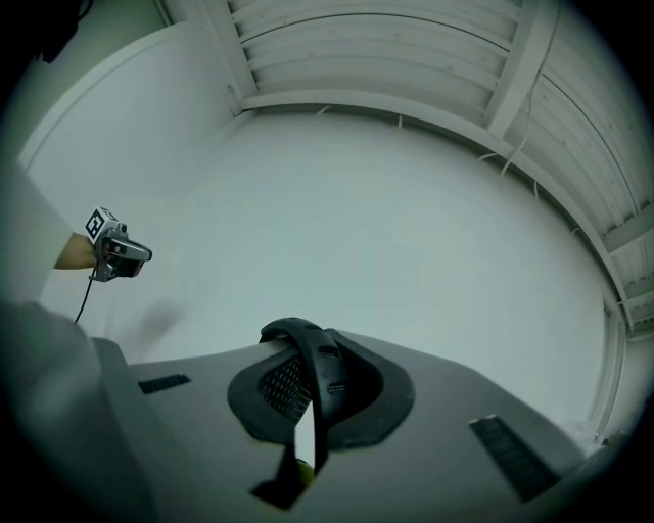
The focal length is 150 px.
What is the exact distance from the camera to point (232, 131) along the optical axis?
94.0cm

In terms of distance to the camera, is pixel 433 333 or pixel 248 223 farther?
pixel 248 223

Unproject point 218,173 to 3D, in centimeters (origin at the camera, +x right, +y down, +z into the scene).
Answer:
(-67.1, -52.2, 75.1)

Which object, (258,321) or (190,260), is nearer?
(258,321)

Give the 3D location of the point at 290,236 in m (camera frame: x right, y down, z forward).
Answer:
(-0.138, -0.082, 0.550)

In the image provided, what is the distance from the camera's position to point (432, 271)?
46.6 cm

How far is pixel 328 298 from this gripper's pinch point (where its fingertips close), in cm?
36.5

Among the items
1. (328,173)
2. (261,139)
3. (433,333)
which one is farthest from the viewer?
(261,139)

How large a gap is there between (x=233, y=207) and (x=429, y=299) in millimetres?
867

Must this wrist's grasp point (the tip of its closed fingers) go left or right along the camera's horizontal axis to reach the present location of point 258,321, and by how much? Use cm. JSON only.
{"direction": "left", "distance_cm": 22.0}

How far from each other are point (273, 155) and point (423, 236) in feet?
2.788

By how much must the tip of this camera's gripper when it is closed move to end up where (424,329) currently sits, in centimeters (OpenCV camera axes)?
(30.0, 16.3, 29.9)

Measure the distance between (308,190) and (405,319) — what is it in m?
0.604

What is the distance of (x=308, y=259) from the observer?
0.514 m

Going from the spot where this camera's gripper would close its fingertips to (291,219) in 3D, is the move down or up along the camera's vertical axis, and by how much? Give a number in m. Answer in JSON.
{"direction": "up", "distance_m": 0.207}

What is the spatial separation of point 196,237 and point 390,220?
854 millimetres

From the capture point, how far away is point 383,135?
2.442 feet

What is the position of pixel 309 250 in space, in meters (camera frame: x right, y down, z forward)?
(-0.067, -0.028, 0.525)

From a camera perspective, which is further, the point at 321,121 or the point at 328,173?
the point at 321,121

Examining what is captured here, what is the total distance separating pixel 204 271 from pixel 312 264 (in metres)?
0.450

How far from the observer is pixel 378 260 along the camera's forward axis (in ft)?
1.620

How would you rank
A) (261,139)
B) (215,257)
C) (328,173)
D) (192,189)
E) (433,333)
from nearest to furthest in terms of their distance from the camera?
(433,333) → (215,257) → (328,173) → (192,189) → (261,139)

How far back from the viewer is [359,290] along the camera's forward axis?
18.36 inches

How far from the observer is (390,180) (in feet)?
2.012

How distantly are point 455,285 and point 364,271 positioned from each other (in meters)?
0.327

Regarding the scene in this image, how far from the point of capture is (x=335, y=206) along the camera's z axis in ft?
1.905

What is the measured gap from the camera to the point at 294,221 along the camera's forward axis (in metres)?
0.572
